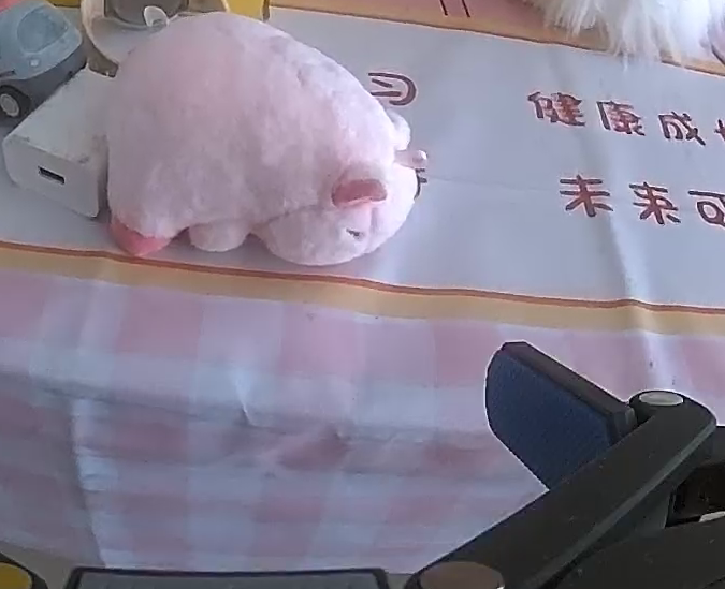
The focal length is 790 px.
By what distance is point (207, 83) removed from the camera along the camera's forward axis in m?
0.241

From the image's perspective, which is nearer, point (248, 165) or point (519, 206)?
point (248, 165)

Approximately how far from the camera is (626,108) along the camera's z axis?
400 millimetres

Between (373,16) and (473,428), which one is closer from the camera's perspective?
(473,428)

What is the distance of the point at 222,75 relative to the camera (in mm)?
241

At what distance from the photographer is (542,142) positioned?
0.367 m

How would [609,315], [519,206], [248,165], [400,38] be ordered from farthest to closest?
[400,38]
[519,206]
[609,315]
[248,165]

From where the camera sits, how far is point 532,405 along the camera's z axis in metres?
0.124

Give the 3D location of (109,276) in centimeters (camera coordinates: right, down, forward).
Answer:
(-8.7, -0.5, 26.9)

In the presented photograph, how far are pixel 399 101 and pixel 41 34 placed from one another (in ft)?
0.544

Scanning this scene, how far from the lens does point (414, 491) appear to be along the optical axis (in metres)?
0.275

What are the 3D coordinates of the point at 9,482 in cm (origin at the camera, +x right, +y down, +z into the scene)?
(-12.6, 7.3, 27.1)

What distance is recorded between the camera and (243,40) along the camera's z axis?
0.820 feet

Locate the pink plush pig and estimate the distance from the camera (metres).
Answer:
(252, 144), 0.244 metres

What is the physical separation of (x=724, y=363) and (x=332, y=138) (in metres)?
0.181

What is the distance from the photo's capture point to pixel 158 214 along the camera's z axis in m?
0.260

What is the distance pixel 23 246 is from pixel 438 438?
0.160 m

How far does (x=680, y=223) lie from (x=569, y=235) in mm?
62
